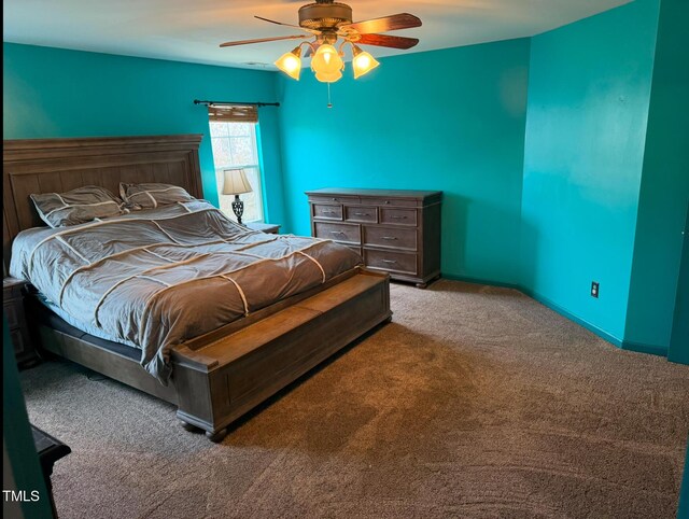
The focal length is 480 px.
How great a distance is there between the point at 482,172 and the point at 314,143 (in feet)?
6.77

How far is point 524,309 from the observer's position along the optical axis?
4.11 metres

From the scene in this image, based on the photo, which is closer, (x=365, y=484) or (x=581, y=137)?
(x=365, y=484)

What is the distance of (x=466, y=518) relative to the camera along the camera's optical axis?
76.2 inches

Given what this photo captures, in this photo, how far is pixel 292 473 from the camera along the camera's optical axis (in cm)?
224

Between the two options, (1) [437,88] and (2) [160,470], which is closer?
(2) [160,470]

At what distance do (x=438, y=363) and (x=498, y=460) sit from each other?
3.21 feet

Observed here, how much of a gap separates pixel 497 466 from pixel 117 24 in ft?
11.3

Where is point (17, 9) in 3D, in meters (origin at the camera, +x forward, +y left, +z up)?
(2.67, 1.83, 1.40)

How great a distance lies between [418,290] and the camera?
15.5 ft

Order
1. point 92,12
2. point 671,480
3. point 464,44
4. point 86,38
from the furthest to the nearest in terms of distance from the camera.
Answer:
point 464,44 > point 86,38 > point 92,12 > point 671,480

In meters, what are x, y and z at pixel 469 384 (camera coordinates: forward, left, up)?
(2.93, -0.77, -0.77)

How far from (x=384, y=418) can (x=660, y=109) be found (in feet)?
8.29

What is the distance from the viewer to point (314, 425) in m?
2.59

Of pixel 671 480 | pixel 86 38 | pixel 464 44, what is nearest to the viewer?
pixel 671 480

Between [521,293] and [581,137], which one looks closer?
[581,137]

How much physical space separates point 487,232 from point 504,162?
0.69m

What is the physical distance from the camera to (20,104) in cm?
361

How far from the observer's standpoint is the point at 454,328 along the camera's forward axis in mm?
3758

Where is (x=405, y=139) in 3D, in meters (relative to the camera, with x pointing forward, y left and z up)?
(5.00, -0.64, 1.26)

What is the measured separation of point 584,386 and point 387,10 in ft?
8.70

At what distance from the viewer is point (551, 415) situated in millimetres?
2596

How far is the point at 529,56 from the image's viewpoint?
4.15 meters
